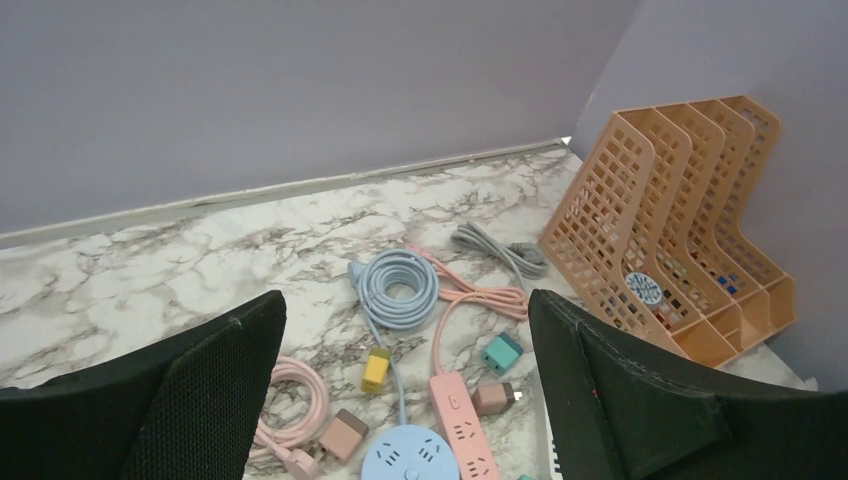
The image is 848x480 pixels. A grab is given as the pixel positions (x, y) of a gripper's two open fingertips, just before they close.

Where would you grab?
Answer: [[356, 369], [392, 380]]

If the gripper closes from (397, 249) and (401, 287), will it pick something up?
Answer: Yes

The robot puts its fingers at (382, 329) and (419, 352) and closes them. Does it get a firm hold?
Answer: No

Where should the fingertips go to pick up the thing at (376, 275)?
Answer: [[403, 295], [440, 315]]

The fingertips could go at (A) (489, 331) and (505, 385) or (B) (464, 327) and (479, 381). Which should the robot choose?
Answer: A

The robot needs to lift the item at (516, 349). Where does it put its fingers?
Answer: [[483, 341], [517, 372]]

